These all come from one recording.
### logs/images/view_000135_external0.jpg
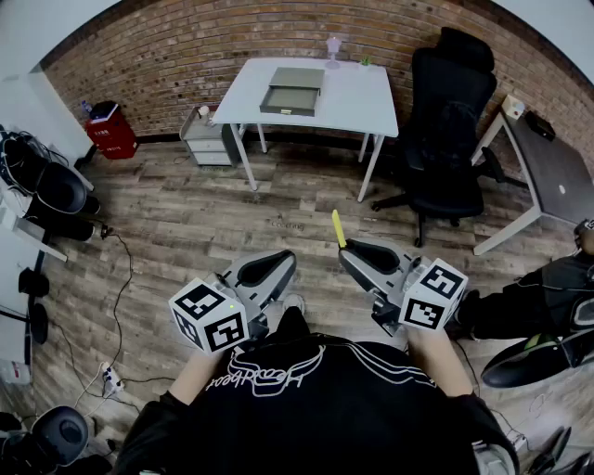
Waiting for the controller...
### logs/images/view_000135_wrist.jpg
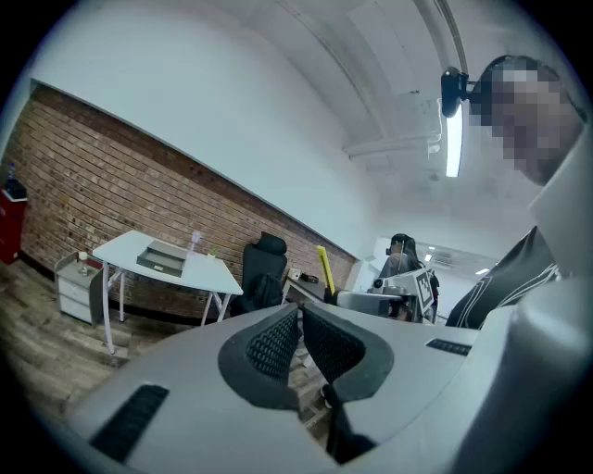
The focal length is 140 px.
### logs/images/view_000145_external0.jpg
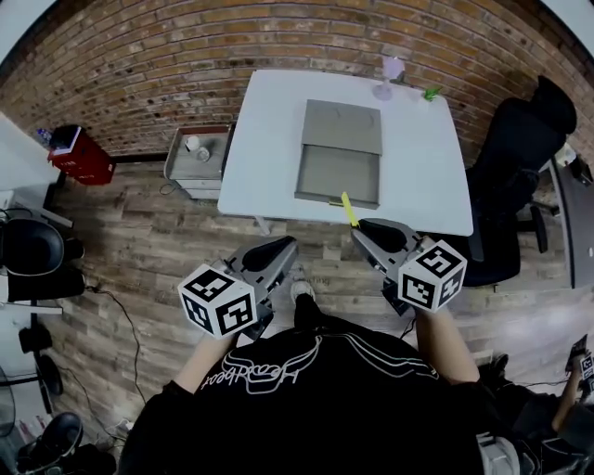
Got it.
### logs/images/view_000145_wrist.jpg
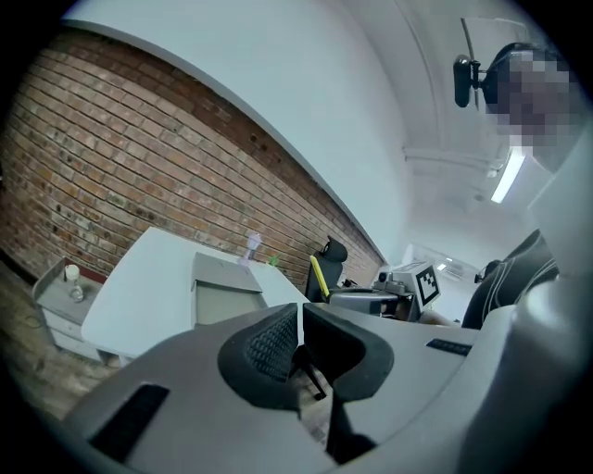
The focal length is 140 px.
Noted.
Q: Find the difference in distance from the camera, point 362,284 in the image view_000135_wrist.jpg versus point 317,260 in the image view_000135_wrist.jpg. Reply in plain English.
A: Estimated 92 centimetres.
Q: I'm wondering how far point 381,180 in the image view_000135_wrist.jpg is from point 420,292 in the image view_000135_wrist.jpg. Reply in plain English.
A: Roughly 309 centimetres.
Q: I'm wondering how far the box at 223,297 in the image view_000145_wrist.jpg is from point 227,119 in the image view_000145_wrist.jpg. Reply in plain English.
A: 76 centimetres
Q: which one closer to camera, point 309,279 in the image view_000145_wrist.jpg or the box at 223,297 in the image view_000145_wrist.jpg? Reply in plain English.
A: The box at 223,297 in the image view_000145_wrist.jpg is closer.
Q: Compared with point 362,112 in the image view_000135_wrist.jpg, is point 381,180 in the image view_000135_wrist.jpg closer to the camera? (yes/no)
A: no
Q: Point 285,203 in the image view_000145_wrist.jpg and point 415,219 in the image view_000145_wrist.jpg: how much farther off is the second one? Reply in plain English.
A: It's 169 centimetres farther away.
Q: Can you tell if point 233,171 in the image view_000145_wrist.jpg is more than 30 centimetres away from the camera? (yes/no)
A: yes
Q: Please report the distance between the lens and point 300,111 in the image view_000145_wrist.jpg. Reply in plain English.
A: It's about 57 centimetres away.
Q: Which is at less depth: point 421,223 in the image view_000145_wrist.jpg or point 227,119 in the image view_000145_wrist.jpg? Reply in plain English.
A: I'd say point 227,119 in the image view_000145_wrist.jpg.
